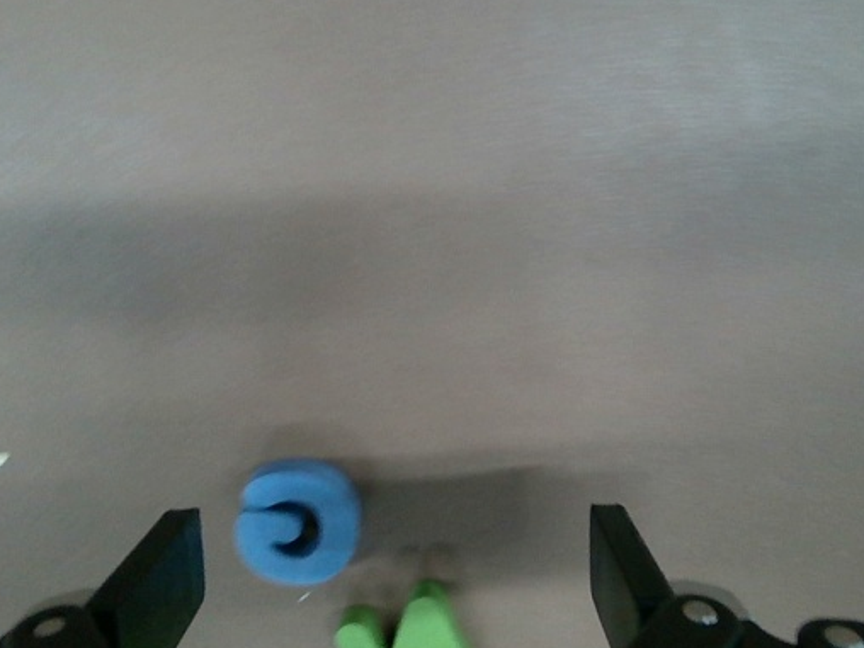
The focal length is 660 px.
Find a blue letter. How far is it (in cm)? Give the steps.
Location: (298, 519)
Endpoints: (235, 522), (361, 522)
Apparent span = 361 − 235 = 126 px
Actual span ≈ 3.2 cm
Distance = focal length × actual span ÷ apparent span = 660 × 3.2 ÷ 126 = 16.8 cm
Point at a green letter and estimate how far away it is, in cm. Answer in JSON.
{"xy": [410, 642], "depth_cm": 17.1}
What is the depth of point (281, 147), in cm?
15.9
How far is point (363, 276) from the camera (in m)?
0.164
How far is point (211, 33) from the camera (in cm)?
15.5
